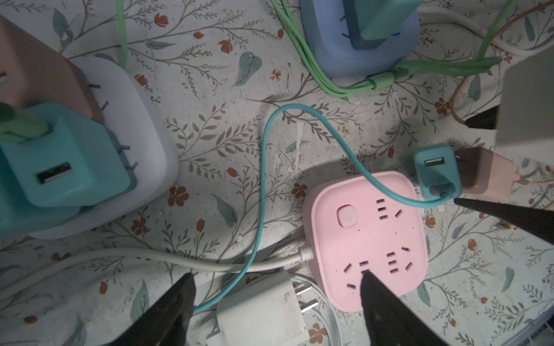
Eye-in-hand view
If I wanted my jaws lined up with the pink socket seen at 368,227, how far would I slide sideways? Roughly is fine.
Relative to the jaws, the side-to-side position of the pink socket seen at 368,227 is 8 cm right.
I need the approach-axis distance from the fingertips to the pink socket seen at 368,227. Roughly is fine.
Measured along the approach axis, the fingertips are short of the pink socket seen at 368,227 by 6 cm.
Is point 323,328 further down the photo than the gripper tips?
Yes.
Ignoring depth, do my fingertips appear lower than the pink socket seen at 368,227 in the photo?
Yes.
